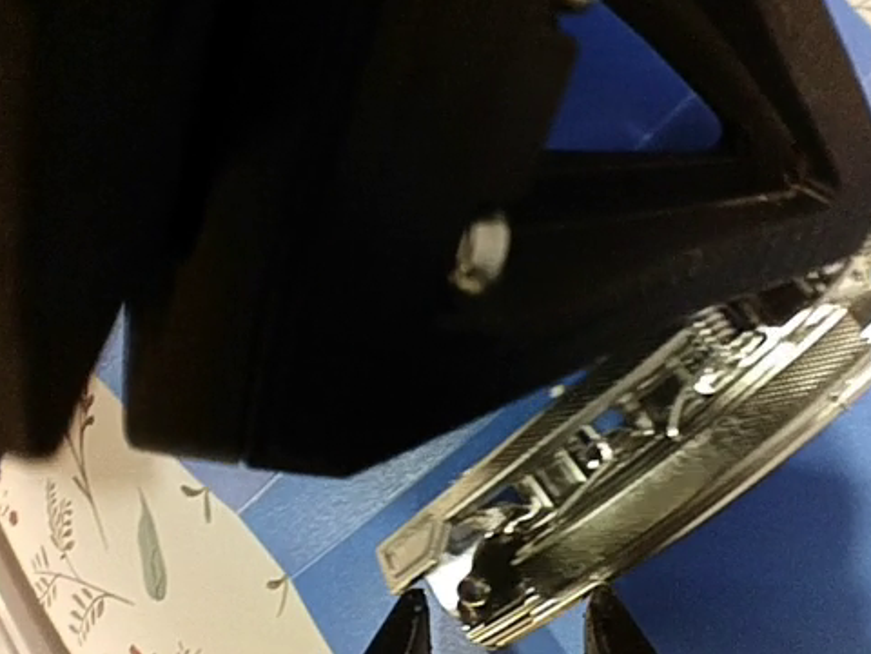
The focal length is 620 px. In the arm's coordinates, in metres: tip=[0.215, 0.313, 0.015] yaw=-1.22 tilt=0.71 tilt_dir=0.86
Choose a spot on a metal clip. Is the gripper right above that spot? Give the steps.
Metal clip: pixel (686, 416)
Going straight down, the gripper lands at: (510, 612)
Offset right in the image: about 0.029 m
Offset up in the image: about 0.033 m
Image right, in the arm's axes = (cos(yaw), sin(yaw)) = (cos(-1.22), sin(-1.22)) = (0.344, -0.939)
Image up, in the arm's axes = (-sin(yaw), cos(yaw)) = (0.939, 0.344)
Move = offset right * image right + offset up * image up = 0.029 * (0.344, -0.939) + 0.033 * (0.939, 0.344) = (0.041, -0.016) m
Target = tip + move = (0.215, 0.313) + (0.041, -0.016) = (0.256, 0.297) m
Distance to move = sqrt(0.041^2 + (-0.016)^2) = 0.044 m
Lined up (within 0.02 m)? 0.044 >= 0.02, so no
